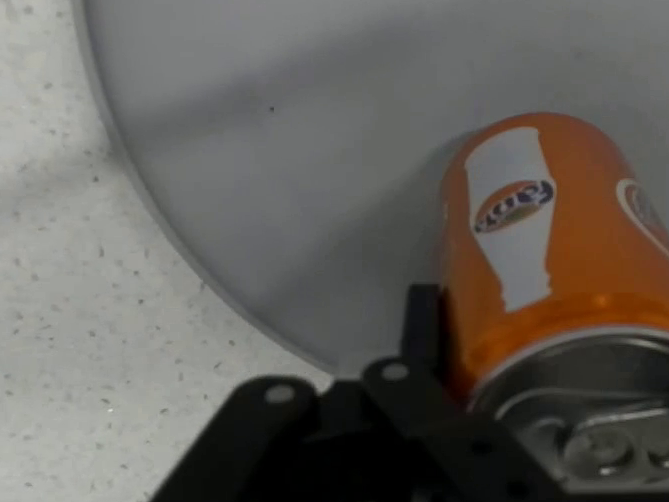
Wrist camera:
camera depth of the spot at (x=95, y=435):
0.285 m
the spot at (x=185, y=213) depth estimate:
0.228 m
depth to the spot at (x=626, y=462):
0.131 m
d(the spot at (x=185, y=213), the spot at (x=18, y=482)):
0.143 m
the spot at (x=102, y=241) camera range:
0.246 m
